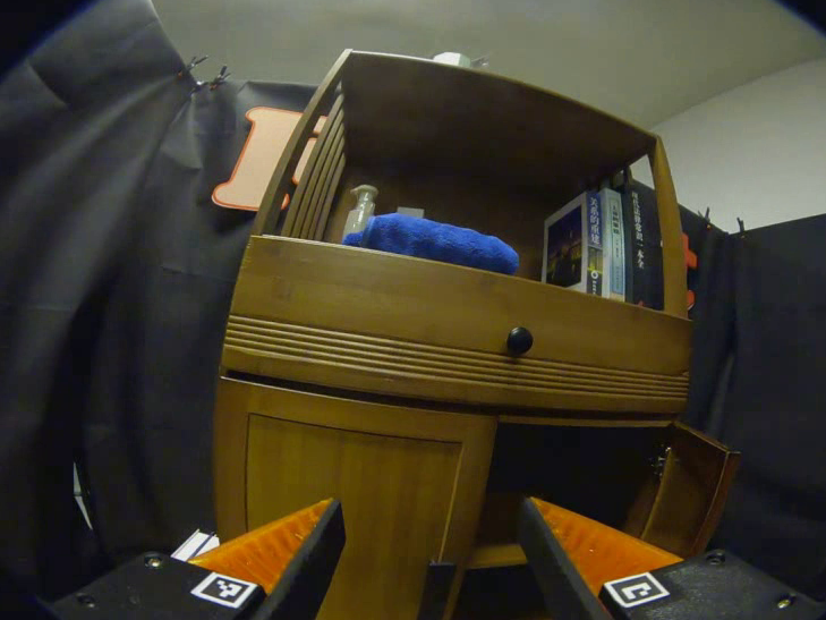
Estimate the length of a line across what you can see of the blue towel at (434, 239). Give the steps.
Actual span ≈ 17.5 cm
Edge pixels: (365, 227), (517, 255)
Span in the image = √((517 - 365)² + (255 - 227)²) = 155 px
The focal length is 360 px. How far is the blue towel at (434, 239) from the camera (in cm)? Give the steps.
Depth = focal length · actual span / span in the image = 360 · 17.5 / 155 = 40.6 cm
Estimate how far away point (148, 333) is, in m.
0.563
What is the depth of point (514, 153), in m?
0.630
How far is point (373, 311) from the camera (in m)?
0.329
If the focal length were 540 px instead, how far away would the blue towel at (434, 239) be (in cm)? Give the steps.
Depth = focal length · actual span / span in the image = 540 · 17.5 / 155 = 61.0 cm
